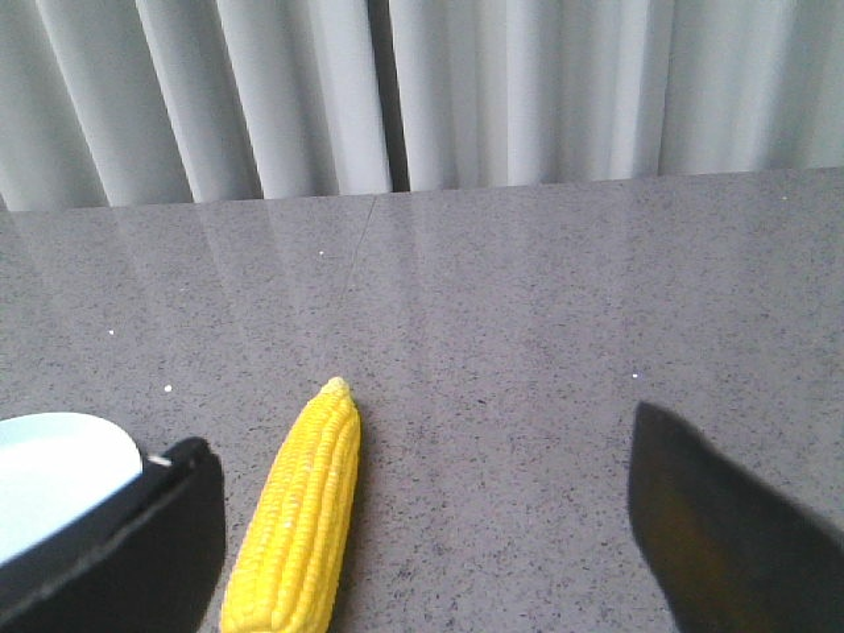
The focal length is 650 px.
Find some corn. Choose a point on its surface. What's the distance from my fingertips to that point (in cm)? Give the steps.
Where the fingertips would meet: pixel (434, 479), depth ≈ 11.7 cm
Corn: pixel (285, 576), depth ≈ 28.7 cm
Forward = object depth - fingertip depth = 28.7 - 11.7 = 17.0 cm
Right of the fingertips ≈ -6.1 cm
Down from the fingertips ≈ 8.9 cm
Straight-line distance = √(forward² + right² + down²) = √(17.0² + (-6.1)² + 8.9²) = 20.1 cm
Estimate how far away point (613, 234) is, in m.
0.62
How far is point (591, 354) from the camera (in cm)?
46.9
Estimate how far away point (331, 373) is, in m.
0.48
